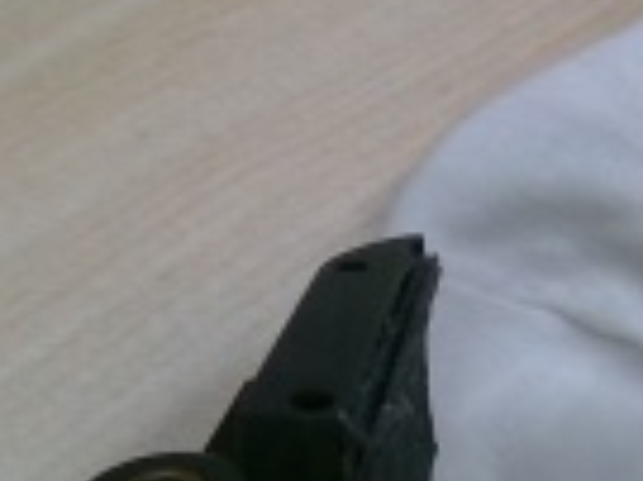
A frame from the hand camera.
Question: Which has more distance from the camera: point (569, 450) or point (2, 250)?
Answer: point (2, 250)

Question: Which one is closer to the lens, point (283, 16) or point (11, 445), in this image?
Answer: point (11, 445)

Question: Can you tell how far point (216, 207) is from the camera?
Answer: 14.2 cm

